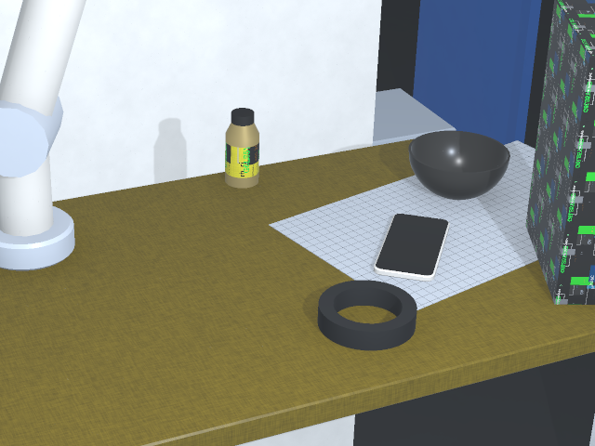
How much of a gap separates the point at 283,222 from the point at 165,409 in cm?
41.4

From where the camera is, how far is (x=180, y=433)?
4.222 ft

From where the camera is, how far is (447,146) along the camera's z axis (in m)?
1.805

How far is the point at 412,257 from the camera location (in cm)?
158.8

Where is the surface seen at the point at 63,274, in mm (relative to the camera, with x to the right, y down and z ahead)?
(-270, 60, 1545)

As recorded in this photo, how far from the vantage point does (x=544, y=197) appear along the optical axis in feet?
5.188

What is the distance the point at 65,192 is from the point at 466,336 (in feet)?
2.561

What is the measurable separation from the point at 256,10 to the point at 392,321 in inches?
28.80

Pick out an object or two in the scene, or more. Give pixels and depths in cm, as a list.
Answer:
- bottle (242,150): 173.0 cm

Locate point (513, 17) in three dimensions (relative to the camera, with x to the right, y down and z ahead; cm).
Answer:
(55.5, -52.8, 343.2)

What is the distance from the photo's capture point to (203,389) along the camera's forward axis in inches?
53.23

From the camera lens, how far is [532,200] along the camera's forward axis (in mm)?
1650

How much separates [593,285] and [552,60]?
0.265 meters

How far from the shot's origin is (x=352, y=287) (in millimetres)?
1492

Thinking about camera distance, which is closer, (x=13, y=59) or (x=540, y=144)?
(x=13, y=59)

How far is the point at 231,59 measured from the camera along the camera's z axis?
2.025 m

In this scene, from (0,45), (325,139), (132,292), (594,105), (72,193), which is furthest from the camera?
(325,139)

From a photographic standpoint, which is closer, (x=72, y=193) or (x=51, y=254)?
(x=51, y=254)
